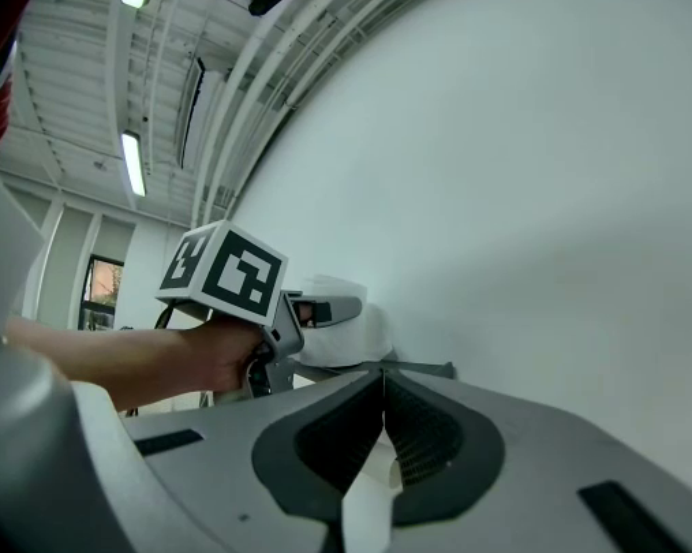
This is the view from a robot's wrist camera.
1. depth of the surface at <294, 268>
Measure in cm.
60.6 cm.
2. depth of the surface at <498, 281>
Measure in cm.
18.4 cm.
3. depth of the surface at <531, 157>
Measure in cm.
16.3 cm.
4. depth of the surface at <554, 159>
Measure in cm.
14.1 cm.
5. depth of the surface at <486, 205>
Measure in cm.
20.7 cm.
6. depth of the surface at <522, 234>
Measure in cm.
17.0 cm.
